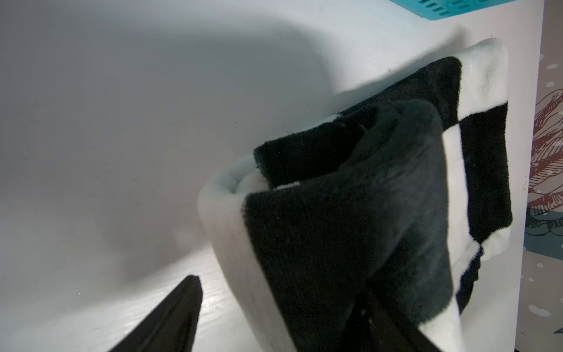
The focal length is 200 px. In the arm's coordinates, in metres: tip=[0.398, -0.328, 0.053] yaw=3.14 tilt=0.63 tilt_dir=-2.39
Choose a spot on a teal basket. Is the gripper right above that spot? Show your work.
Teal basket: pixel (440, 11)
Going straight down, the gripper lands at: (251, 252)
Gap right in the image ≈ 0.164 m
Gap up in the image ≈ 0.175 m
Image right, in the arm's axes = (cos(yaw), sin(yaw)) = (cos(3.14), sin(3.14)) = (-1.000, 0.002)
Image up, in the arm's axes = (-sin(yaw), cos(yaw)) = (-0.002, -1.000)
Move = gap right × image right + gap up × image up = 0.164 × (-1.000, 0.002) + 0.175 × (-0.002, -1.000) = (-0.164, -0.175) m
Target = tip + move = (0.398, -0.328) + (-0.164, -0.175) = (0.234, -0.503) m
Distance to move = √((-0.164)² + (-0.175)²) = 0.240 m
Lined up (within 0.02 m)? 0.240 ≥ 0.02, so no
